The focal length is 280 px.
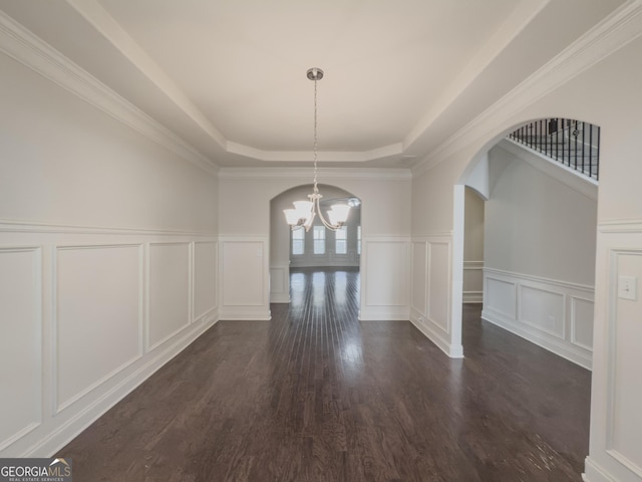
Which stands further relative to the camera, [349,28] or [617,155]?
[349,28]

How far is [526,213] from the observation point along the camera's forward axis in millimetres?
4230

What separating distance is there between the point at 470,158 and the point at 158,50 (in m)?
3.07

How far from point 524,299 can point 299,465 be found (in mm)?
4042

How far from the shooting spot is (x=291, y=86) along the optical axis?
8.60 feet

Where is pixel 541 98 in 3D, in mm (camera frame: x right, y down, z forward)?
(1657, -1068, 2145)

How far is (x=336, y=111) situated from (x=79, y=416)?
139 inches

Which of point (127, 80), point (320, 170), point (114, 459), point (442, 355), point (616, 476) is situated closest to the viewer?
point (616, 476)

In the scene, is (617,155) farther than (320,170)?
No

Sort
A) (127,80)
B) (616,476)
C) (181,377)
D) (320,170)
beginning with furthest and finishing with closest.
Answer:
1. (320,170)
2. (181,377)
3. (127,80)
4. (616,476)

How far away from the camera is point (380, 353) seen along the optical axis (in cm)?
363

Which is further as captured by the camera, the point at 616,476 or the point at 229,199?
the point at 229,199

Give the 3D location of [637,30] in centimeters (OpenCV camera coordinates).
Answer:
(166, -110, 149)

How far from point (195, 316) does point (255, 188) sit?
2351mm

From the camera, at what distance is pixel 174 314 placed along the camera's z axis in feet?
11.7

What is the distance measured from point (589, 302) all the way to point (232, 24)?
4.51 meters

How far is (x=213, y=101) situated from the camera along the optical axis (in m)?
2.92

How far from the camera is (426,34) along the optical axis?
1936mm

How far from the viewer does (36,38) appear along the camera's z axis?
1754 millimetres

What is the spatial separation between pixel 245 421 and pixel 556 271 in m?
4.13

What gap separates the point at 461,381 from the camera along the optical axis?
2.95m

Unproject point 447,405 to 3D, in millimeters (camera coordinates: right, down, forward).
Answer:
(1125, 1454, 2525)

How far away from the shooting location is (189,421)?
2291 mm
